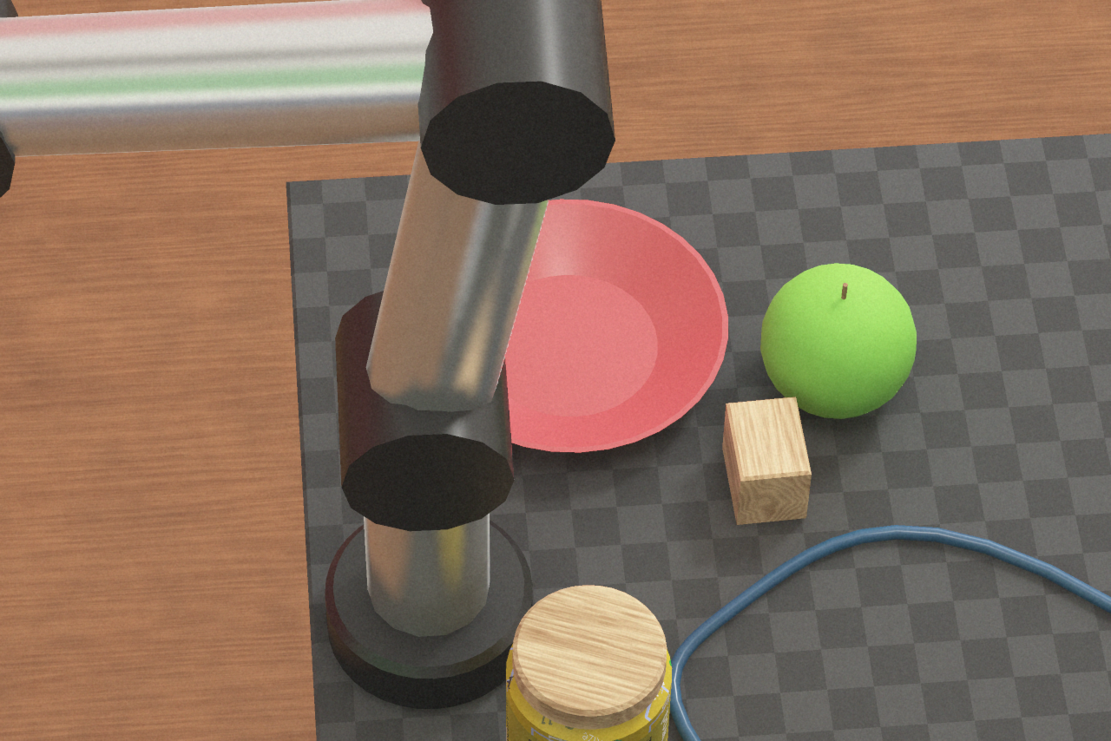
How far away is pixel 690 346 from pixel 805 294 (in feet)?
0.252

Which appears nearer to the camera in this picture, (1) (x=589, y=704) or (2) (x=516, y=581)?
(1) (x=589, y=704)

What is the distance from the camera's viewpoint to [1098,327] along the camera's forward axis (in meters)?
1.868

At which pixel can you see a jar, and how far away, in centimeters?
(588,670), 161.5 centimeters

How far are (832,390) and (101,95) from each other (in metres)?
0.468

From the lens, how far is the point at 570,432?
1.811m

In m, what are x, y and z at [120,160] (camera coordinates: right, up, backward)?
(-0.361, 0.175, -3.070)

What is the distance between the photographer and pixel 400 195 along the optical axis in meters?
1.914

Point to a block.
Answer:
[766, 461]

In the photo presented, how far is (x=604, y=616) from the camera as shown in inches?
64.23

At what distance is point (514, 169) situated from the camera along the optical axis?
4.674 ft

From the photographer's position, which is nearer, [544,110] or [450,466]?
[544,110]

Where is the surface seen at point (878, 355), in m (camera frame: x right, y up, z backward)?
(0.156, 0.007, -1.784)

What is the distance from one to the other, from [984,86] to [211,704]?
87.1 centimetres

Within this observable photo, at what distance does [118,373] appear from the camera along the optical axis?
9.648ft

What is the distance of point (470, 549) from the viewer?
1670 mm

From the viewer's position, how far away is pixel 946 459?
1.819 meters

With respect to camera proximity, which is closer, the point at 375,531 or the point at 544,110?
the point at 544,110

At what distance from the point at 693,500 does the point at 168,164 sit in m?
1.344
